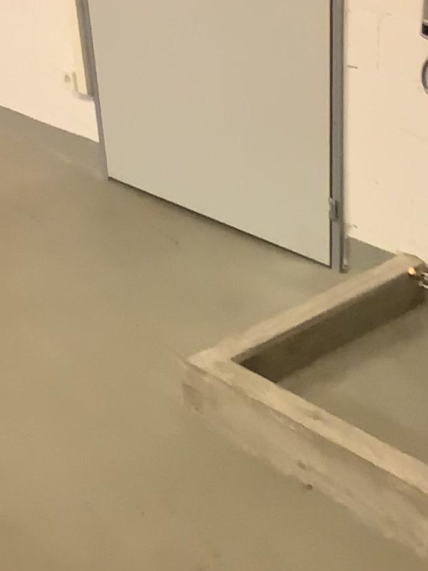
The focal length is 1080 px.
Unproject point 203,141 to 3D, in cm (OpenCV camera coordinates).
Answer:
(-3, -46, 348)

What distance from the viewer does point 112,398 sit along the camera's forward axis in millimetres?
2632

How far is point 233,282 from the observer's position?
10.3ft

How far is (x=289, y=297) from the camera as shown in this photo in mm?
3022

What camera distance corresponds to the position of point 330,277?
123 inches

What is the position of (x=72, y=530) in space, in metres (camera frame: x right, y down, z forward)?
(-0.29, 0.50, 2.20)

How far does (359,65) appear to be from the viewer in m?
2.84

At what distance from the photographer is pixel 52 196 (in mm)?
3859

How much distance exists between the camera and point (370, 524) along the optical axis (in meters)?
2.13

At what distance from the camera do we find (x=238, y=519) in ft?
7.20

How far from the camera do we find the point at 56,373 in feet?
9.03
